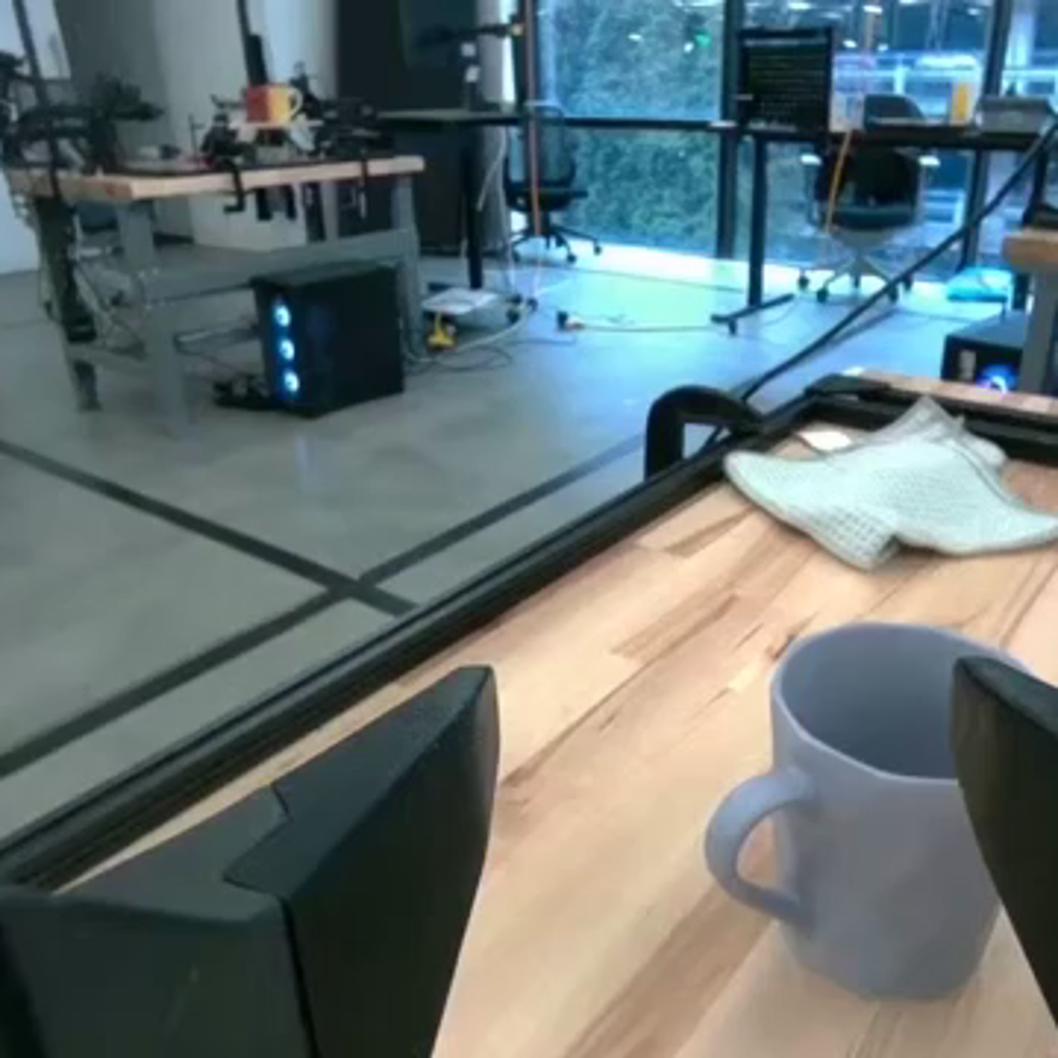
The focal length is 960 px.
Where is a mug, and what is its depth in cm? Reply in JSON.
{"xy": [880, 900], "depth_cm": 28.9}
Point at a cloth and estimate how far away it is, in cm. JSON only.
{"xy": [906, 489], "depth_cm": 65.8}
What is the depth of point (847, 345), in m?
3.943
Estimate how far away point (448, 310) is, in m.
4.056
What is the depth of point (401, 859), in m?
0.076
